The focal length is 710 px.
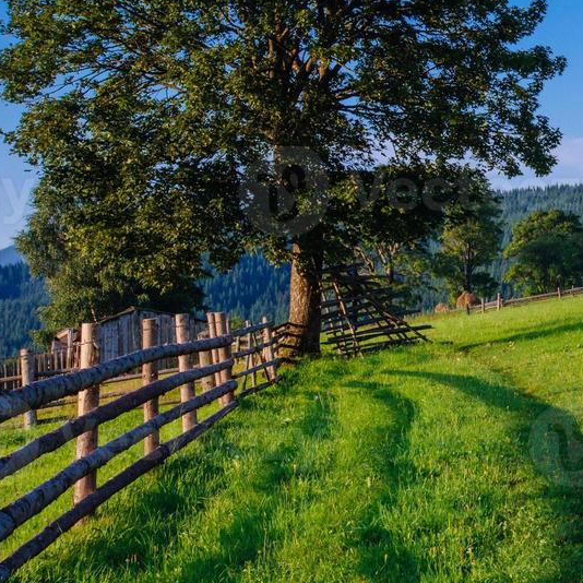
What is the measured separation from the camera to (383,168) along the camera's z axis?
2004 centimetres

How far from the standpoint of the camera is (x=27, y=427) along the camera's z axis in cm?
1950

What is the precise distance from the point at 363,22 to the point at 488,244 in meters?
55.4

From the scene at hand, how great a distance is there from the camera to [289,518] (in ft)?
21.8

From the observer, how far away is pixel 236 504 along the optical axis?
719 cm

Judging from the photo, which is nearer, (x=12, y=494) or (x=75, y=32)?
(x=12, y=494)

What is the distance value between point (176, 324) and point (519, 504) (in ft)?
22.4

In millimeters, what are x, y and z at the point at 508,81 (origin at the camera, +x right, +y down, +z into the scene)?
(6380, -6203, 20038)

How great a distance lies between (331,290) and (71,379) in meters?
19.4

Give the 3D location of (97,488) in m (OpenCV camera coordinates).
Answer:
(-1.89, 1.93, 7.61)

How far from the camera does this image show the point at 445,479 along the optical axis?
24.2 ft

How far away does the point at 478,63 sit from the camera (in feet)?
63.3

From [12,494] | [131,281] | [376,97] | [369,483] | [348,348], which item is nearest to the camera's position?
[369,483]

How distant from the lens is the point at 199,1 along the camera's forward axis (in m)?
17.4

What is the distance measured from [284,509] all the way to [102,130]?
1497cm

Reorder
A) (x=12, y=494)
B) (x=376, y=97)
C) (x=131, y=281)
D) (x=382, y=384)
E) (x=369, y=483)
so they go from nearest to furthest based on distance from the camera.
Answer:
(x=369, y=483), (x=12, y=494), (x=382, y=384), (x=376, y=97), (x=131, y=281)

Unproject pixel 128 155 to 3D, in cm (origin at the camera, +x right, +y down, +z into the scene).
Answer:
(-427, -363, 1931)

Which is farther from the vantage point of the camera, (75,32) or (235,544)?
(75,32)

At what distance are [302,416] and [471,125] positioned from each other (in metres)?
10.6

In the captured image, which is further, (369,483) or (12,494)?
(12,494)

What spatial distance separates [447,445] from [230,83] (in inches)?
458

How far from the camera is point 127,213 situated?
20274mm

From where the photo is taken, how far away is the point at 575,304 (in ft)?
118
